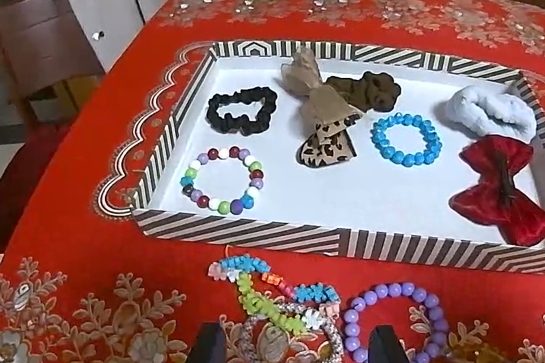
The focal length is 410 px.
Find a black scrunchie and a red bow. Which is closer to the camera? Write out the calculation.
Black scrunchie: at (247, 126), depth: about 34.1 cm
Red bow: at (495, 200), depth: about 28.9 cm
Comparison: 28.9 < 34.1
Closer: red bow
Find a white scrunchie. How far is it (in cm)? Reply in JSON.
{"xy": [484, 111], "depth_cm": 32.1}
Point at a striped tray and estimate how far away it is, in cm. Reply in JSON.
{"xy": [247, 63], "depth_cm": 40.1}
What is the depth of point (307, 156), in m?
0.322
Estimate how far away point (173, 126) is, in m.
0.319
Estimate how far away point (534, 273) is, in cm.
26.5
